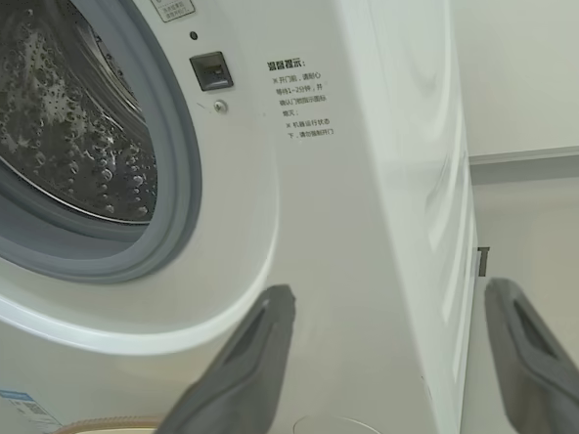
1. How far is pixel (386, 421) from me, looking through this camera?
0.429 metres.
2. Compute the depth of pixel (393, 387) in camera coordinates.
0.395 metres.
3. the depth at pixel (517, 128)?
0.828 metres.
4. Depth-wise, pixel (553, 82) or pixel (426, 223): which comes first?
Pixel (426, 223).
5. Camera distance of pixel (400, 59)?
0.326 metres.
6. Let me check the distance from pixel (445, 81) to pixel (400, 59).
0.211 metres.
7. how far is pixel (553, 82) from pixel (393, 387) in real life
0.639 metres.
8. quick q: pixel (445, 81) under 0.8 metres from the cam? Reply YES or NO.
YES.
